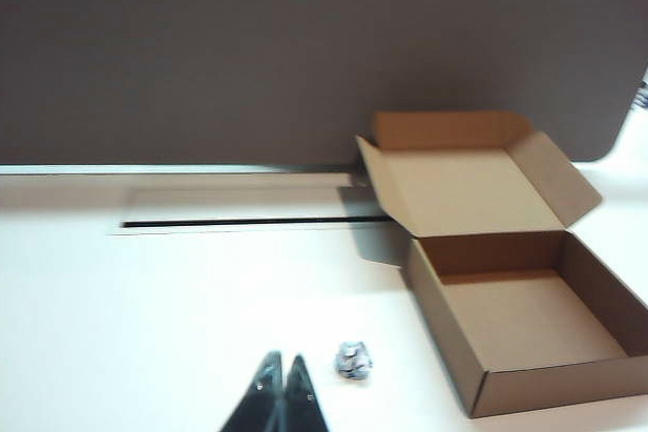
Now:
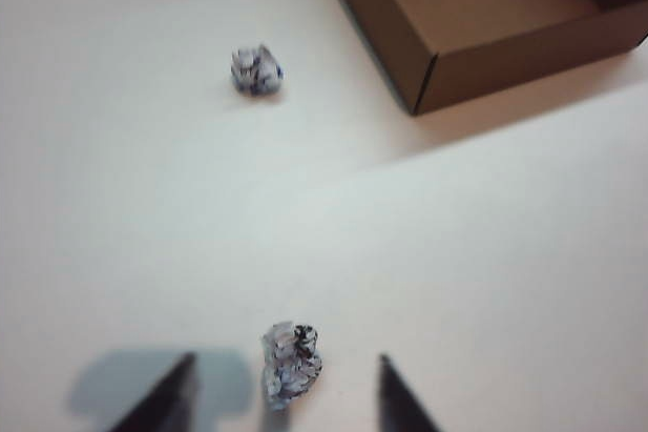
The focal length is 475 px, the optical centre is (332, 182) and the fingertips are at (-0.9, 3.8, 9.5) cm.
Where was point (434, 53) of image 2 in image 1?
[485, 369]
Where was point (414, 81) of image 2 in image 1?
[471, 389]
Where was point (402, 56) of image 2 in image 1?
[463, 367]
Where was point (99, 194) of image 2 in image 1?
out of view
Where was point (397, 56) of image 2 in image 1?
[459, 366]
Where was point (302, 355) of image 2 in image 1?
out of view
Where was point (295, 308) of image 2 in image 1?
out of view
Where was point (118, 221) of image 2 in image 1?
out of view
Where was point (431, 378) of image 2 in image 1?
out of view
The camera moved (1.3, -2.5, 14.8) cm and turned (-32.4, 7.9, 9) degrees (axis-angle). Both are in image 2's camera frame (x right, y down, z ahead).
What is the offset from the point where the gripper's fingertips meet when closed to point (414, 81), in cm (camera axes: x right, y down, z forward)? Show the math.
Same point in image 1: (471, 389)
Lens distortion: small, but there's too little parallax to triangulate reliably
Depth ≈ 31.6 cm
Right of the camera = (x - centre x) * depth / focal length = (414 - 332) * 31.6 / 475 = 5.5 cm
Down from the camera = (y - centre y) * depth / focal length = (81 - 182) * 31.6 / 475 = -6.7 cm
From the fingertips = (right, down, depth) - fingertips = (5.5, -6.7, 31.6) - (-0.9, 3.8, 9.5) = (6.4, -10.5, 22.1) cm
Between the fingers? no
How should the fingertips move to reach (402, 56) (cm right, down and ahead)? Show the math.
Same point in image 1: (463, 367)
Lens distortion: small, but there's too little parallax to triangulate reliably
Depth ≈ 32.0 cm
Right of the camera = (x - centre x) * depth / focal length = (402 - 332) * 32.0 / 475 = 4.7 cm
Down from the camera = (y - centre y) * depth / focal length = (56 - 182) * 32.0 / 475 = -8.5 cm
From the fingertips = (right, down, depth) - fingertips = (4.7, -8.5, 32.0) - (-0.9, 3.8, 9.5) = (5.6, -12.3, 22.5) cm
Between the fingers? no
